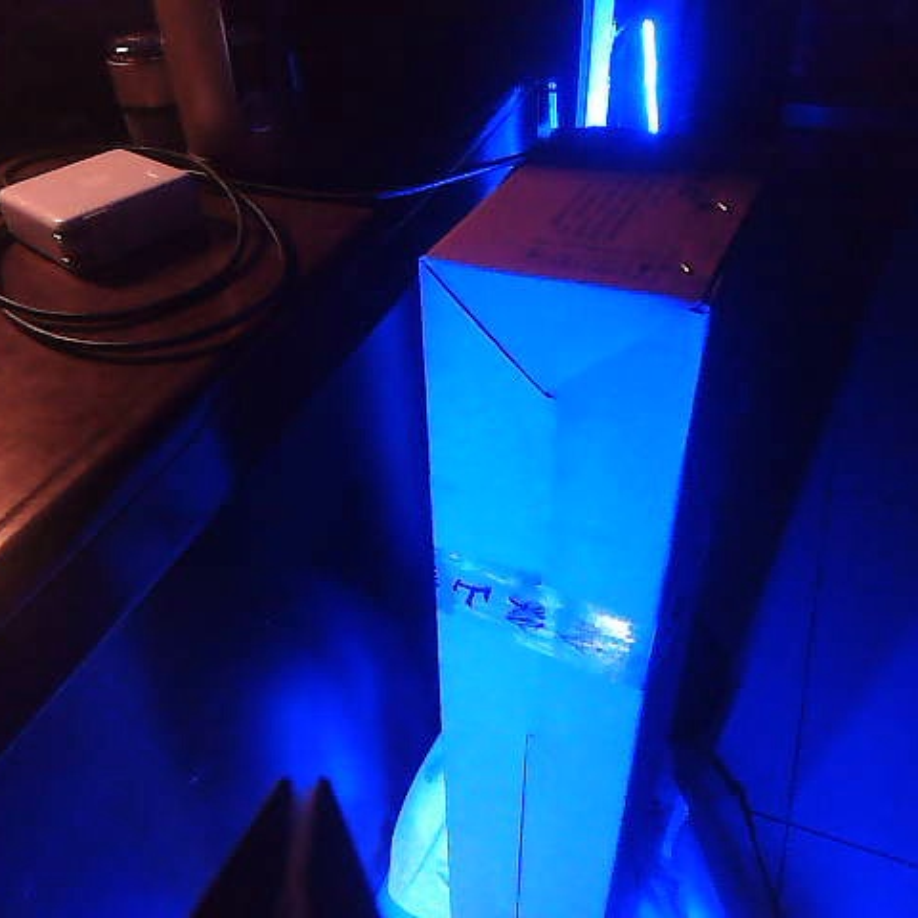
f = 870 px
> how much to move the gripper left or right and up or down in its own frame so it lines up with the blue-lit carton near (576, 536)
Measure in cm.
9.0 cm to the right and 15.3 cm down
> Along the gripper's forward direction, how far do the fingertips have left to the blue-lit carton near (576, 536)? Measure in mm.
254 mm
